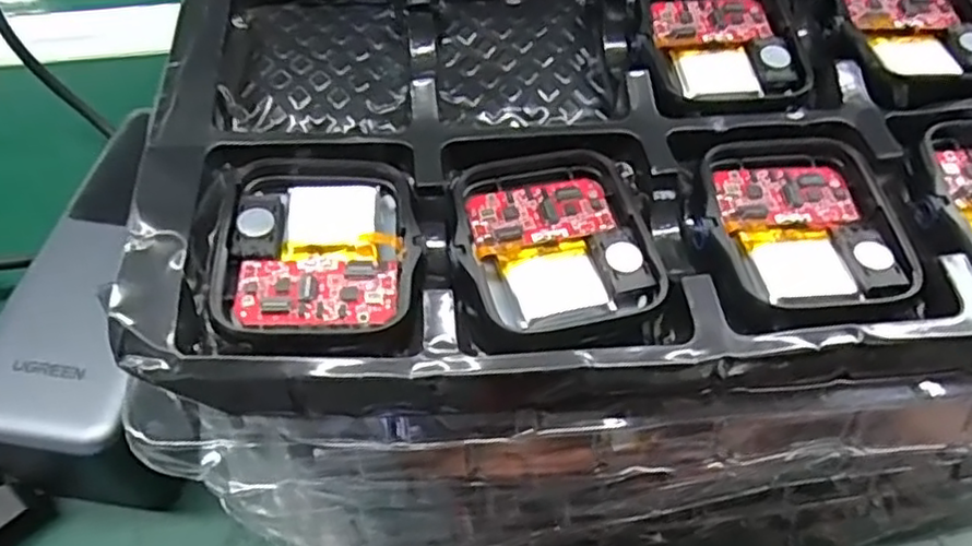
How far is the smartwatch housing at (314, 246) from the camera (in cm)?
14.4
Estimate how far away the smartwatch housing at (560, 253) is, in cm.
14.8
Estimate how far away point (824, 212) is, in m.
0.147
